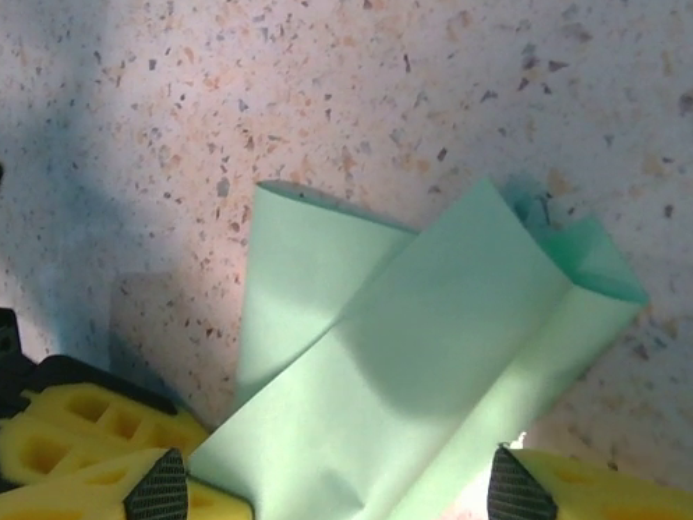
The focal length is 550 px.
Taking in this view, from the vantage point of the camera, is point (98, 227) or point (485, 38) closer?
point (485, 38)

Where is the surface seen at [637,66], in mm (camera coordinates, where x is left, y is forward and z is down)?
(-41, 77, -27)

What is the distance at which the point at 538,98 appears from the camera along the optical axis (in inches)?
3.38

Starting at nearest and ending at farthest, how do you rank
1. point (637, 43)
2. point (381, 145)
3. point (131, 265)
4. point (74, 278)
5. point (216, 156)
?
point (637, 43)
point (381, 145)
point (216, 156)
point (131, 265)
point (74, 278)

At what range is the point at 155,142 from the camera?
144mm

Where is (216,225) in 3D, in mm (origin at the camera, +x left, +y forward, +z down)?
(32, 135, -9)

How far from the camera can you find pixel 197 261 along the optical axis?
14.2 centimetres

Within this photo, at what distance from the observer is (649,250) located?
0.080 meters

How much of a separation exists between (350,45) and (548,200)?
0.047 m

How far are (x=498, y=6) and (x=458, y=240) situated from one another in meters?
0.038

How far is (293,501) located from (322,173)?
7.6 centimetres

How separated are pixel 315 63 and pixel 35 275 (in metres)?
0.152

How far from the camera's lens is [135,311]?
0.165m

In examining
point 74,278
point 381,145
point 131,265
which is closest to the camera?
point 381,145

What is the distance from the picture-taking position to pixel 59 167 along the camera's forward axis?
17.7 centimetres

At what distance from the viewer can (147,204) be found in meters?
0.151

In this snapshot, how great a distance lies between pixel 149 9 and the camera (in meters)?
0.136

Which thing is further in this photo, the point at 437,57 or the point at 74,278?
the point at 74,278

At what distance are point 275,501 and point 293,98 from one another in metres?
0.093

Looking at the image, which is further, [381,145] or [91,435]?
[91,435]

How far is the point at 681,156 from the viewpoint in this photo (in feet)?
0.250

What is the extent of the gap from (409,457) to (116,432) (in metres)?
0.082

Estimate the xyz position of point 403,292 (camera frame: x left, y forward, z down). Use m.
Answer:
(-0.011, 0.104, 0.006)
